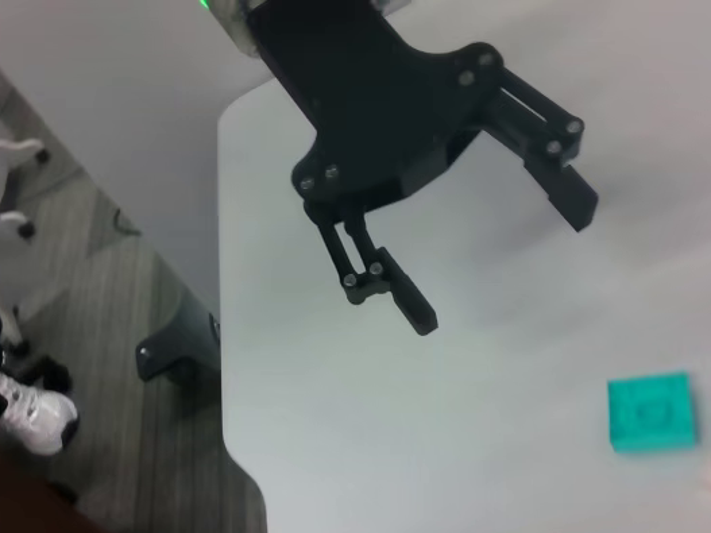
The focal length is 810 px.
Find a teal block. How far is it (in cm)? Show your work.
Pixel: (650, 412)
Edge pixels: (650, 375), (655, 450)
Size in the image = sqrt((655 - 650)^2 + (450 - 375)^2) = 75 px
Physical size ≈ 3.2 cm
Distance = focal length * physical size / size in the image = 810 * 3.2 / 75 = 34.6 cm
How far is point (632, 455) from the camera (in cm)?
33.9
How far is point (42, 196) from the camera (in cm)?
253.1
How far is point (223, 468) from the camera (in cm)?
145.0
